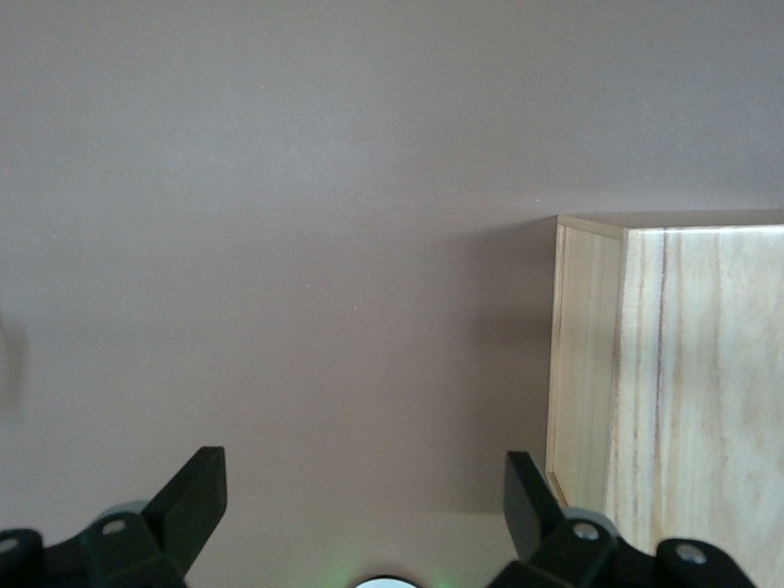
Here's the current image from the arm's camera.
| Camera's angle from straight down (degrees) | 12 |
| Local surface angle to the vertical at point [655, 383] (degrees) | 88 |
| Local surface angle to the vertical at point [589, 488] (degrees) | 2 |
